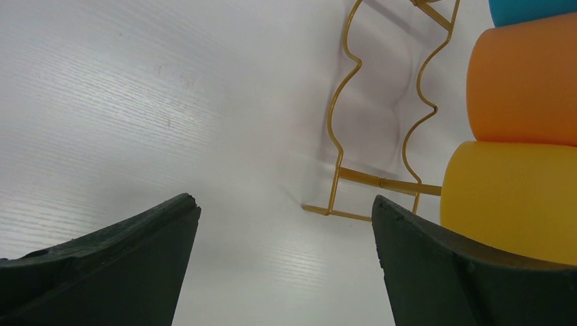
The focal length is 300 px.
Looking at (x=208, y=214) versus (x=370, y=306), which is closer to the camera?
(x=208, y=214)

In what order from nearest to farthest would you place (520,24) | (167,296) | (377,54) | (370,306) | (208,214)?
1. (167,296)
2. (520,24)
3. (208,214)
4. (377,54)
5. (370,306)

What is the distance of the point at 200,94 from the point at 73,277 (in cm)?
24.3

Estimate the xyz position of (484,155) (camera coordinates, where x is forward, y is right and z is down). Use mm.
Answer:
(179, 118, -6)

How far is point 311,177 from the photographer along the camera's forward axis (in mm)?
361

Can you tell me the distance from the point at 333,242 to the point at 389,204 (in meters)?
0.274

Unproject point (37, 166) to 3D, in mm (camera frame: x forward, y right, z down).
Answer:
(228, -199, 0)

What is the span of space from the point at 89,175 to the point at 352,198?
29.7cm

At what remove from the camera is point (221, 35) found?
0.961 ft

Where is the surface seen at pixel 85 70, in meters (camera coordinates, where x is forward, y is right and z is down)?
(0.239, -0.170, -0.078)

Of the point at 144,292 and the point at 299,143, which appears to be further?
the point at 299,143

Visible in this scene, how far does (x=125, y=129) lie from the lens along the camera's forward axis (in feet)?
0.843

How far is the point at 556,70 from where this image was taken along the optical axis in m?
0.160

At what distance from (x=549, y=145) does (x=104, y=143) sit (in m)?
0.317

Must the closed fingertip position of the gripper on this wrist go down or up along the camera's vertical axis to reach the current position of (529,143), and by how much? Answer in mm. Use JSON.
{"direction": "up", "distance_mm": 30}

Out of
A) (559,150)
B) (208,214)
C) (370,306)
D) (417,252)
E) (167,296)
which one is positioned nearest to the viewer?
(417,252)

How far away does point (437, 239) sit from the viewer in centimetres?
8.8

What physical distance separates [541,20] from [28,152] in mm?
364

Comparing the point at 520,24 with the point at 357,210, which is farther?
the point at 357,210

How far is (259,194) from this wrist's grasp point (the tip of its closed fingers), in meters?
0.182

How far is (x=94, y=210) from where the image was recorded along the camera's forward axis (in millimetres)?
250

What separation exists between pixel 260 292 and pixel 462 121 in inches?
17.43

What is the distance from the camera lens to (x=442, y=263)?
0.078 meters

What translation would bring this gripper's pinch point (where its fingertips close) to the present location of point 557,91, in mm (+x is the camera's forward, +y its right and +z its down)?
(10, 149, -57)

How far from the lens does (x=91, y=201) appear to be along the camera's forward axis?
0.248 metres

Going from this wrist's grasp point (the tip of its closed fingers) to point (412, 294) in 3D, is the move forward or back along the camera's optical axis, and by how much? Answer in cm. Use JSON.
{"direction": "back", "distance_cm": 5.2}

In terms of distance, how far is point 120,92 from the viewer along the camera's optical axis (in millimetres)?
253
